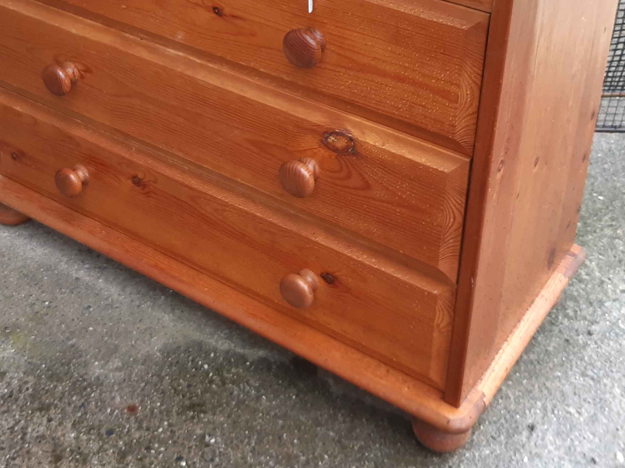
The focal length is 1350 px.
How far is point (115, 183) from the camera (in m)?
1.832
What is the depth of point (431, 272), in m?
1.529
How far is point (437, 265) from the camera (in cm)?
151.3
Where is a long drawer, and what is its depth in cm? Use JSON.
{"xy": [238, 4], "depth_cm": 153.7}
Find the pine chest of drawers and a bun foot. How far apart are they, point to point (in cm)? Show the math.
Pine chest of drawers: at (259, 91), depth ~ 158.1 cm
Bun foot: at (438, 437), depth ~ 161.7 cm
Offset across the image ~ 46.8 cm
Depth offset = 161.7 - 158.1 = 3.6 cm
Distance = sqrt(offset across the image**2 + depth offset**2) = sqrt(46.8**2 + 3.6**2) = 46.9 cm
